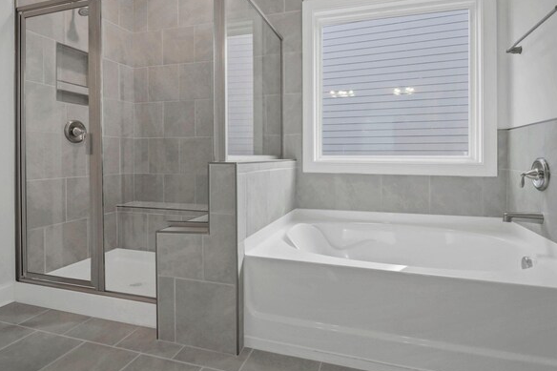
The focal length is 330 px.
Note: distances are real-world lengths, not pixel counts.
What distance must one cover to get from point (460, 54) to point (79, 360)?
2.86 metres

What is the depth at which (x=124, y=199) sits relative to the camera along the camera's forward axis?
6.86 feet

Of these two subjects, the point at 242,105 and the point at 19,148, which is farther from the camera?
the point at 19,148

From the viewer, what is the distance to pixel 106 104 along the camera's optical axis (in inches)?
80.6

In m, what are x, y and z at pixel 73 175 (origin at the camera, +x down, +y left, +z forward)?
(-0.07, 1.29, 2.11)

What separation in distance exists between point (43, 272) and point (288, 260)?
5.68ft

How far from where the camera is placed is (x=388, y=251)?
7.25ft

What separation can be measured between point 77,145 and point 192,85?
81 cm

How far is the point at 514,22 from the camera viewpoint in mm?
1918

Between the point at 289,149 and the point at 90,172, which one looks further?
the point at 289,149

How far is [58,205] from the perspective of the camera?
2171mm

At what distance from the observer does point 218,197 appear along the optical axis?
5.33 ft

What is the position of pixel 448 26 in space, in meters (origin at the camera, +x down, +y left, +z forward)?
(-1.11, -1.19, 2.25)

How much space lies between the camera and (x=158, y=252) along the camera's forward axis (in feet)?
5.74

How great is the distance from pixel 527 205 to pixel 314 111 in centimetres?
149

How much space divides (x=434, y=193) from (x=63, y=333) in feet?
7.95

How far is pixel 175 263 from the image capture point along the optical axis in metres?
1.72

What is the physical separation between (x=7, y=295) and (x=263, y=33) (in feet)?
7.93

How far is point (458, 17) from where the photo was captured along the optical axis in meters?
2.23

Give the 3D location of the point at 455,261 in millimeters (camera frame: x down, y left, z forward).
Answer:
(482, -1119, 2062)
